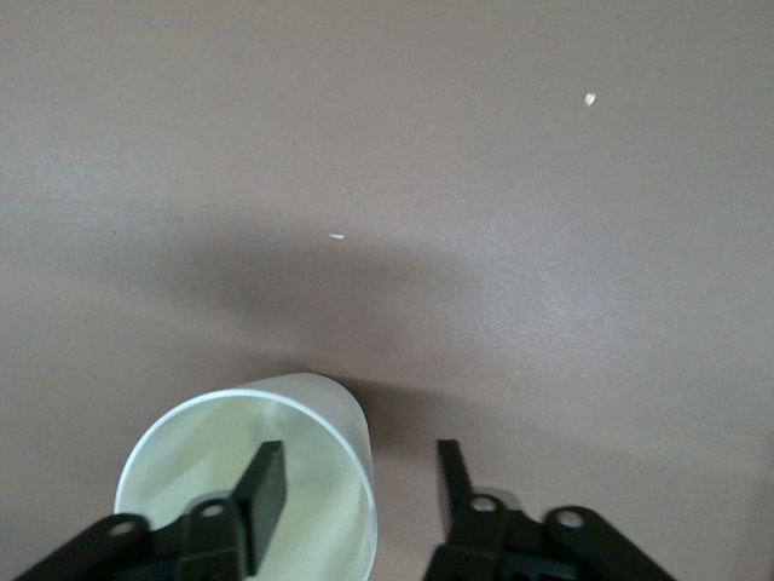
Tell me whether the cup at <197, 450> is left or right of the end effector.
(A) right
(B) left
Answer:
B
